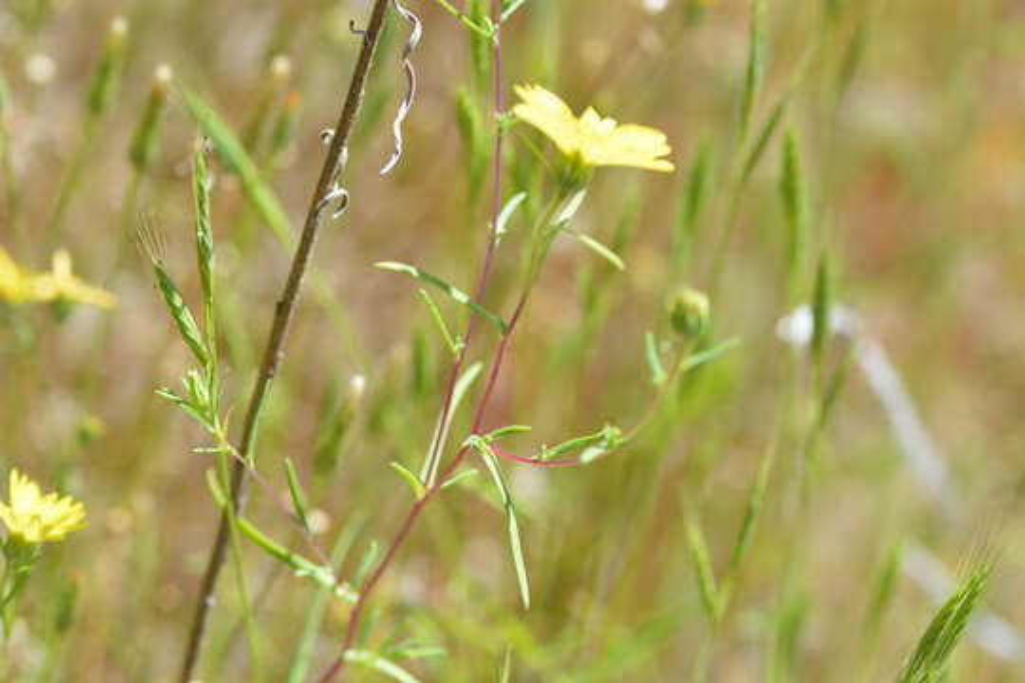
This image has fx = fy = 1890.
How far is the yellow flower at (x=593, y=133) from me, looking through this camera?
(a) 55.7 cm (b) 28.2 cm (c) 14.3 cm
b

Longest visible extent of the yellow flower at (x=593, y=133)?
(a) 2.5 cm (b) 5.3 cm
a

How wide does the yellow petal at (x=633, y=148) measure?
0.6 cm

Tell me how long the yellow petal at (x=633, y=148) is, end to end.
1.3 cm

